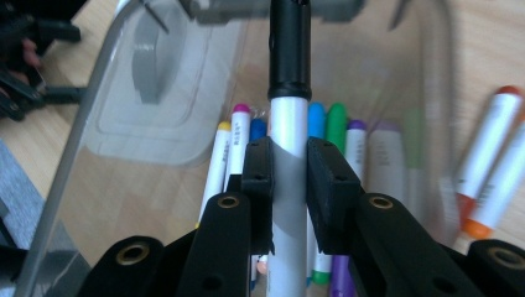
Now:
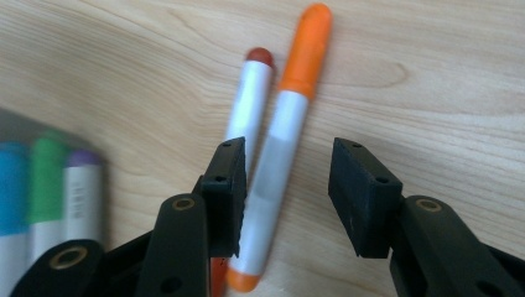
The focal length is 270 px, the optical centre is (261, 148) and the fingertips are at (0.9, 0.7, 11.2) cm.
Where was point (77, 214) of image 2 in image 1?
[358, 161]
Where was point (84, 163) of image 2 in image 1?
[362, 129]
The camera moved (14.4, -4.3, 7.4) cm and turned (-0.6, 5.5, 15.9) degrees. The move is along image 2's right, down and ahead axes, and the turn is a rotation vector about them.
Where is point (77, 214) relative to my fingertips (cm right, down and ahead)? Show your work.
In image 1: (358, 161)
Lens distortion: small
With the camera's turn undone = (358, 161) rotated by (0.6, -5.5, -15.9) degrees = (329, 135)
Parallax in x = 329 − 77 = 252 px
Pixels from centre = 329 − 261 = 68 px
Depth = (focal length × move right − pixels from centre × move ahead) / parallax = (270 × 14.4 − 68 × 7.4) / 252 = (3888 − 503.2) / 252 = 3384.8 / 252 = 13.4 cm
Right of the camera = (x − centre x) × depth / focal length = (77 − 261) × 13.4 / 270 = -9.1 cm
Down from the camera = (y − centre y) × depth / focal length = (214 − 148) × 13.4 / 270 = 3.3 cm
From the fingertips = (right, down, depth) − fingertips = (-9.1, 3.3, 13.4) − (0.9, 0.7, 11.2) = (-10.0, 2.6, 2.2) cm
Between the fingers? no
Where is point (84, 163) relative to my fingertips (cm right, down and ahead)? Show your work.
In image 1: (362, 129)
Lens distortion: small
With the camera's turn undone = (362, 129) rotated by (0.6, -5.5, -15.9) degrees = (325, 104)
Parallax in x = 325 − 84 = 241 px
Pixels from centre = 325 − 261 = 64 px
Depth = (focal length × move right − pixels from centre × move ahead) / parallax = (270 × 14.4 − 64 × 7.4) / 241 = (3888 − 473.6) / 241 = 3414.4 / 241 = 14.2 cm
Right of the camera = (x − centre x) × depth / focal length = (84 − 261) × 14.2 / 270 = -9.3 cm
Down from the camera = (y − centre y) × depth / focal length = (163 − 148) × 14.2 / 270 = 0.8 cm
From the fingertips = (right, down, depth) − fingertips = (-9.3, 0.8, 14.2) − (0.9, 0.7, 11.2) = (-10.2, 0.1, 3.0) cm
Between the fingers? no
